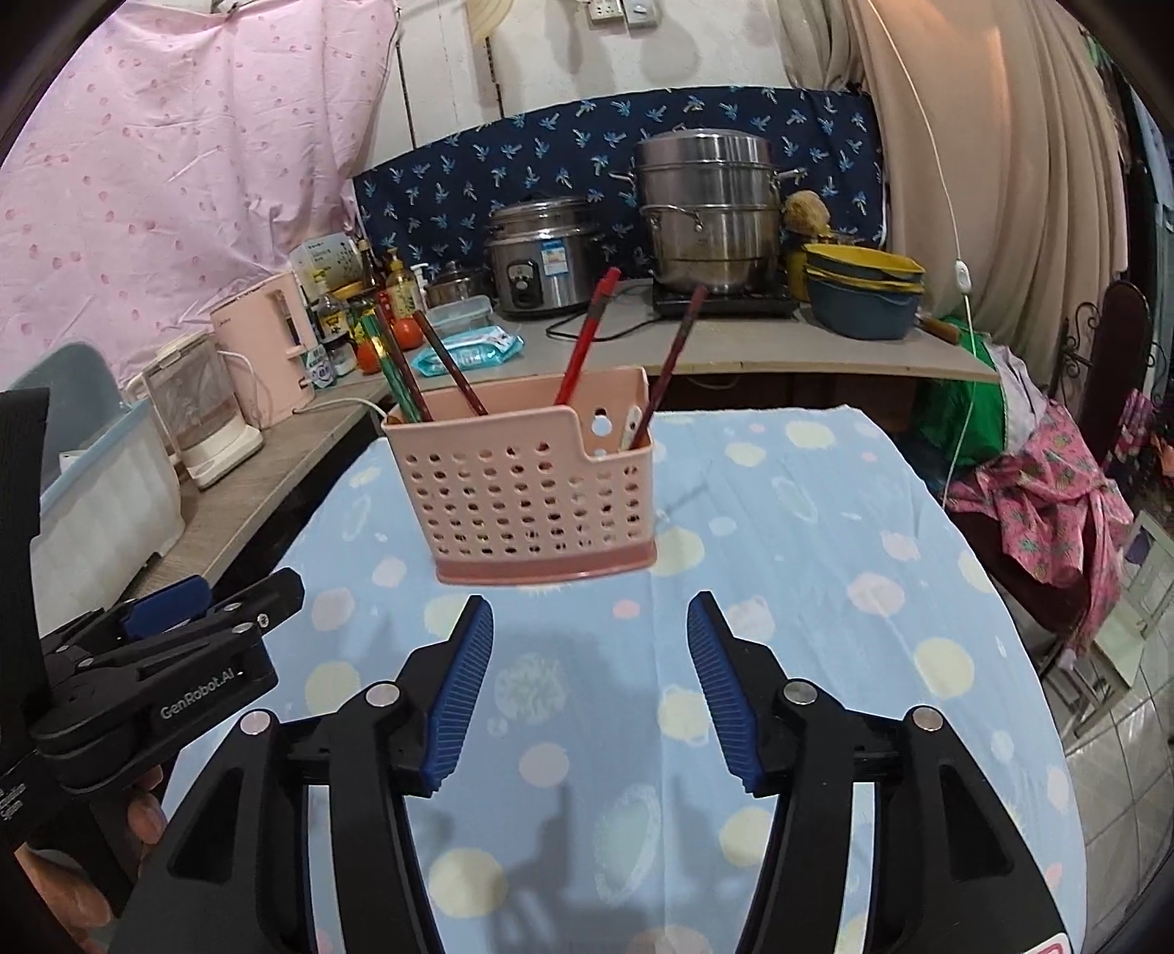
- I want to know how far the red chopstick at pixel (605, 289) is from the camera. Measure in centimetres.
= 29.0
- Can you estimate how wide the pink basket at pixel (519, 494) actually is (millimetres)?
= 178
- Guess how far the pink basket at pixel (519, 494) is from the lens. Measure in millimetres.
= 313
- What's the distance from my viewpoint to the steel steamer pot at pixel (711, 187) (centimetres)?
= 64.0
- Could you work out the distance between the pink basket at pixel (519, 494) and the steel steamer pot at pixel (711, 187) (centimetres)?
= 67.6
